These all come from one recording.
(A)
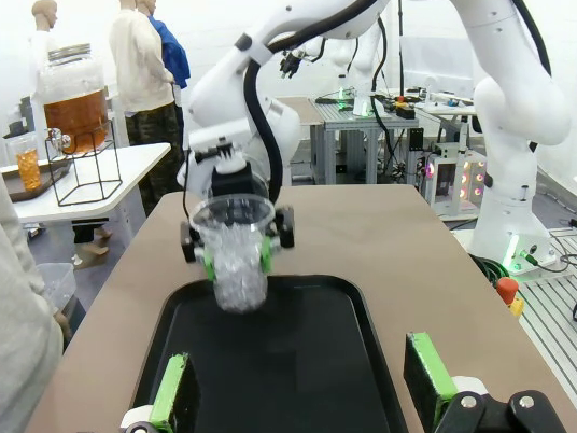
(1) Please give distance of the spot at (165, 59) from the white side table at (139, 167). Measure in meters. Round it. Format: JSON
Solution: {"result_m": 1.5}
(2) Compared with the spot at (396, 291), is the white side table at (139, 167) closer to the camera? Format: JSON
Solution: {"result": false}
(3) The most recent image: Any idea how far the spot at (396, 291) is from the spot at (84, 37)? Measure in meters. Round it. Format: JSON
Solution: {"result_m": 4.0}
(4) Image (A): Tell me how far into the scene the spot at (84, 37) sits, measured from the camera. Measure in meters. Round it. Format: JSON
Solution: {"result_m": 3.3}
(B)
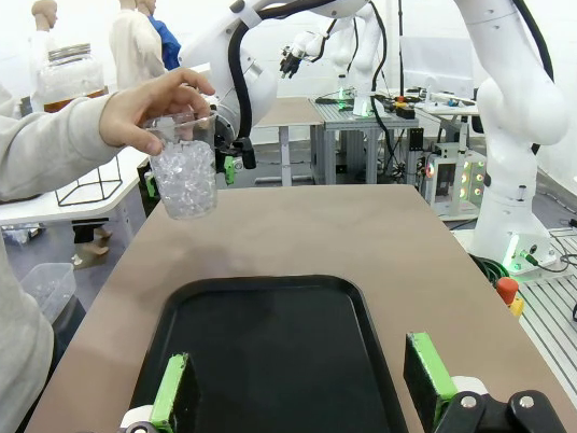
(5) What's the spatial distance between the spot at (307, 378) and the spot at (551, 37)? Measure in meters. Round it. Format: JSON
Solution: {"result_m": 3.4}
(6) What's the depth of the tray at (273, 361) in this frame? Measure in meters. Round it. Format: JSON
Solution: {"result_m": 0.4}
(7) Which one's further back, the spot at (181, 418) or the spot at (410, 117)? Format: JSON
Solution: {"result": "spot at (410, 117)"}
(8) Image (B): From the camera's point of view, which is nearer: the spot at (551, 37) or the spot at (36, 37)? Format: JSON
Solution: {"result": "spot at (36, 37)"}
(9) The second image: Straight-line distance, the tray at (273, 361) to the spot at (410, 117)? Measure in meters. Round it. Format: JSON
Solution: {"result_m": 2.1}
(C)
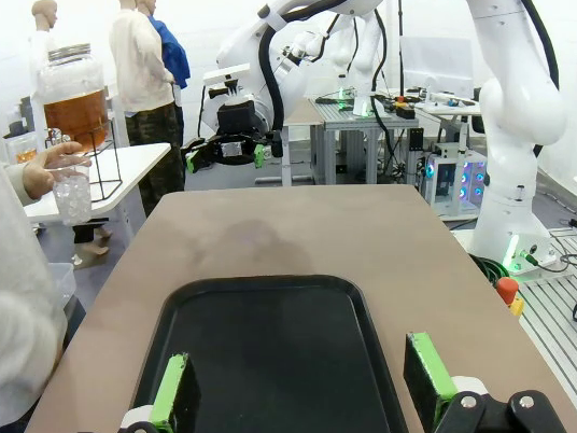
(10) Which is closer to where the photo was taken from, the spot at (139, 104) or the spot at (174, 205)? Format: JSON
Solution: {"result": "spot at (174, 205)"}
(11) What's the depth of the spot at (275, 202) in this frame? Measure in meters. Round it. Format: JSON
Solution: {"result_m": 0.8}
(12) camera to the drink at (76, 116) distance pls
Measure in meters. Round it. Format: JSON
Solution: {"result_m": 0.8}
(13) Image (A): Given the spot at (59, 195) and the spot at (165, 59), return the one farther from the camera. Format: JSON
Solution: {"result": "spot at (165, 59)"}
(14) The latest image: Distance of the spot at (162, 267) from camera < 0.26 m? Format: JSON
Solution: {"result": false}
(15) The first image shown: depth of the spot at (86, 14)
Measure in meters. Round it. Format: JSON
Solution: {"result_m": 3.2}
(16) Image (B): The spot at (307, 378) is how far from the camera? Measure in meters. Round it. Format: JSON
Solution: {"result_m": 0.4}
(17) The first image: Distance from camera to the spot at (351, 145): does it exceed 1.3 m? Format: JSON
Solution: {"result": true}
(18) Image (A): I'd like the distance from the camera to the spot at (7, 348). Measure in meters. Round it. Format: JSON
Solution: {"result_m": 0.4}
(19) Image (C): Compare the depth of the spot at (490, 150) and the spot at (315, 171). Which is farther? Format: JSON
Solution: {"result": "spot at (315, 171)"}
